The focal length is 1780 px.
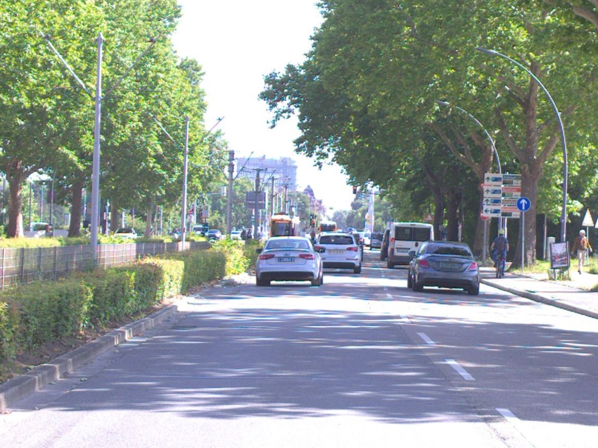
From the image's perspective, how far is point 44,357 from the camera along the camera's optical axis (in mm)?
18705

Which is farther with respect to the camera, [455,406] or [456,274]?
[456,274]

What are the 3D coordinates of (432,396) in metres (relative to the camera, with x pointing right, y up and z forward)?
(1.28, -1.65, 17.09)

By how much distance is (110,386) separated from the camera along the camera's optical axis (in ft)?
58.6

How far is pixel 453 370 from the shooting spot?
2056 cm

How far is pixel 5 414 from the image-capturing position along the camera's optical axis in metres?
14.3

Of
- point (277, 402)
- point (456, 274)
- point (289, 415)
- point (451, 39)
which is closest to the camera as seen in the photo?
point (289, 415)

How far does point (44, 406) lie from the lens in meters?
15.9

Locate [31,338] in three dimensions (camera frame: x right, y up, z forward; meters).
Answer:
(-2.59, -1.11, 17.36)

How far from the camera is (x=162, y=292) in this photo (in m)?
30.6

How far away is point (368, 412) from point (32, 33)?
208 ft

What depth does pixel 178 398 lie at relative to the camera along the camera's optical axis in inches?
655

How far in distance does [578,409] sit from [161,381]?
4.58 meters

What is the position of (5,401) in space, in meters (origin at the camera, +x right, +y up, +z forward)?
(-2.45, -1.47, 14.90)

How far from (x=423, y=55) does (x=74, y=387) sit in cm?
5582

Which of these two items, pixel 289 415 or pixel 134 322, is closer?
pixel 289 415

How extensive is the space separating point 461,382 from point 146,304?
9.97 metres

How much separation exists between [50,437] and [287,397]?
3.74 metres

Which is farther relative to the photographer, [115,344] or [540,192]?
[540,192]

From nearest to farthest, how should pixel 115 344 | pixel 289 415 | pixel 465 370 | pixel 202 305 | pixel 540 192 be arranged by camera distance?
pixel 289 415 → pixel 465 370 → pixel 115 344 → pixel 202 305 → pixel 540 192

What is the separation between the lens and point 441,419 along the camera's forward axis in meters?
15.1

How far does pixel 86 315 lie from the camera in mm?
21262

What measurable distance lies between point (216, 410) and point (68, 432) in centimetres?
204
